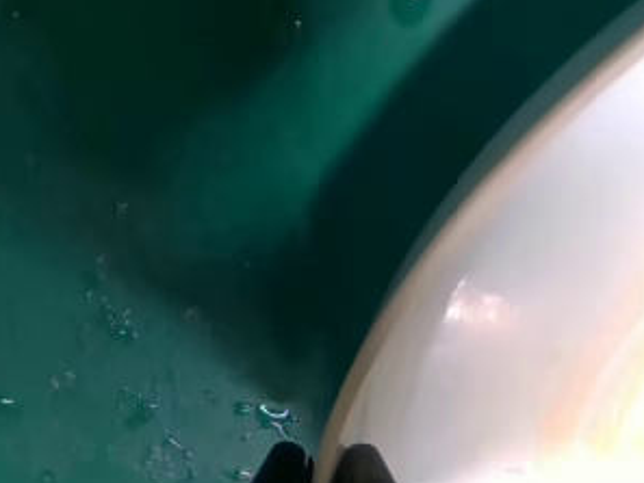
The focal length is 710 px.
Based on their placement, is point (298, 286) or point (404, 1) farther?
point (298, 286)

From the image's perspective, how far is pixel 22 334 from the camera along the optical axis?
0.315 feet

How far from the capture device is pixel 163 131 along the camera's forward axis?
8.1 cm

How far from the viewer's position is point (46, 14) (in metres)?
0.073

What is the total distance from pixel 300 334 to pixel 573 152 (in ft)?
0.140

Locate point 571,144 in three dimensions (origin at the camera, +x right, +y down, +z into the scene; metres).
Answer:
(0.029, -0.011, 0.080)

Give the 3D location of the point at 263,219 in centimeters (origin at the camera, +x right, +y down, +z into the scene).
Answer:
(-0.7, -0.3, 8.8)

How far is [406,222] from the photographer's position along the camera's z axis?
8.7 cm

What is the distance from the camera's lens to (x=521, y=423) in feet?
0.342

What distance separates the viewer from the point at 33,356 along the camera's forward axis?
0.098m

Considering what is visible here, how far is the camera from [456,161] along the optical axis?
0.271 feet

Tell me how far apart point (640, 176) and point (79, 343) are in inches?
2.99

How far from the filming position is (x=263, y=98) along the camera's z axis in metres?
0.079

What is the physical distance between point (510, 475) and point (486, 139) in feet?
0.189

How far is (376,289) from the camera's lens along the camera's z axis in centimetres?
9.3

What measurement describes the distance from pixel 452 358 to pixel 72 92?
0.195 feet

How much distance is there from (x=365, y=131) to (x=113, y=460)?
6.8cm

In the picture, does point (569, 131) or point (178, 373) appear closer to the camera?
point (569, 131)

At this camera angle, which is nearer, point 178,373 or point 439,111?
point 439,111

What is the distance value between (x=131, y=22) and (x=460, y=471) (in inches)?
3.16

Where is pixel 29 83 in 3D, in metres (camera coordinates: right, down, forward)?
(-0.032, -0.017, 0.077)
